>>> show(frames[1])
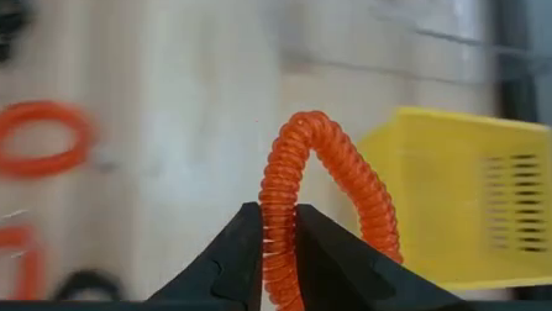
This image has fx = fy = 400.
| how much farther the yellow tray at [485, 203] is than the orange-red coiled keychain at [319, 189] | 6.0 cm. |
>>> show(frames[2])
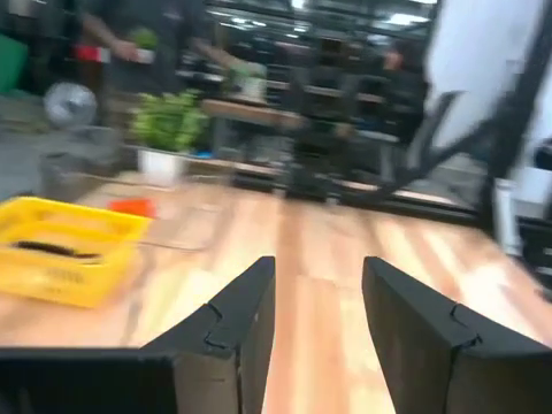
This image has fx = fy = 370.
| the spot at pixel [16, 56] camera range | 395.7 cm. |
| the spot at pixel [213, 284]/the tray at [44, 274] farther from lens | The spot at pixel [213, 284]. |
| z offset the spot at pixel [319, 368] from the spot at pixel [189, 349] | 27.0 cm. |
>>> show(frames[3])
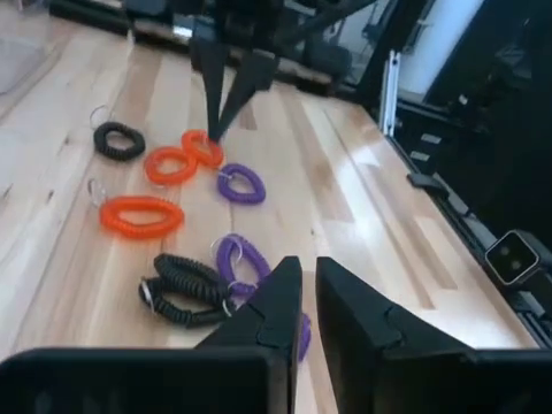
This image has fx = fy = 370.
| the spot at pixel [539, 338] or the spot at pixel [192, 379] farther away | The spot at pixel [539, 338]. |
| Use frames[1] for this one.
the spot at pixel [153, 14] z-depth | 24.9 cm. |
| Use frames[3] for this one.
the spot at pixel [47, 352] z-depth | 3.5 cm. |
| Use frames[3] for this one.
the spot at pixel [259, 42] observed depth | 29.9 cm. |
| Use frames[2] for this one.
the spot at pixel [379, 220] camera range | 70.0 cm. |
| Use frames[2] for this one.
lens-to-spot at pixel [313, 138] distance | 69.6 cm. |
